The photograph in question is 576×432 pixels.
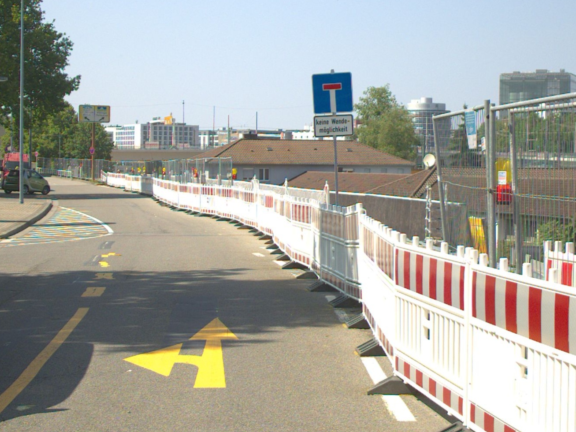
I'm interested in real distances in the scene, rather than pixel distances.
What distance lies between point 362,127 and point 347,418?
13.1 meters

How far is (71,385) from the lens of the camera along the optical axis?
443 inches

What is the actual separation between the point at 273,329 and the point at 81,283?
6.58 meters

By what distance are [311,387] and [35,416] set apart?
2152 millimetres

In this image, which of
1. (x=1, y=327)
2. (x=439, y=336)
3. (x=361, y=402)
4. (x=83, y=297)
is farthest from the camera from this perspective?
(x=83, y=297)

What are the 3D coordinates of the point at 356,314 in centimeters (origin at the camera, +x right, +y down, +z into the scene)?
(74, 105, 1636)

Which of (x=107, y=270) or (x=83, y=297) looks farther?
(x=107, y=270)

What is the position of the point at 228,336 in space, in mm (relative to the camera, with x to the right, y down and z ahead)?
(-564, 1137, 14362)

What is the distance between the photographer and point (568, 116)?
360 inches

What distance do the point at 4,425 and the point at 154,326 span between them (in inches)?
230

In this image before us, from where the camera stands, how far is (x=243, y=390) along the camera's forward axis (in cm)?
1089

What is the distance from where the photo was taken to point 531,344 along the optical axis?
24.1ft

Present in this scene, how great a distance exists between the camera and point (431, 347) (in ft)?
31.9

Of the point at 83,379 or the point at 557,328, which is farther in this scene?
the point at 83,379

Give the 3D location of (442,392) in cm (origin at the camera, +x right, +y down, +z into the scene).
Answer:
(95, 108, 937)

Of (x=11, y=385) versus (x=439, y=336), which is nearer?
(x=439, y=336)

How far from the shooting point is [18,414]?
32.9ft

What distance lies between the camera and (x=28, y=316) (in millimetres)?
16572

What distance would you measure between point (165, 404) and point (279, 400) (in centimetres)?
81

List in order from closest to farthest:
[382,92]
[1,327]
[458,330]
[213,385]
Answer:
1. [458,330]
2. [213,385]
3. [1,327]
4. [382,92]

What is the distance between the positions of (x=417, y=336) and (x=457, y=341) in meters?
1.23

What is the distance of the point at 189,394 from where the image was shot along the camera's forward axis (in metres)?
10.9

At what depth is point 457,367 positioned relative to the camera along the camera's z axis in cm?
893
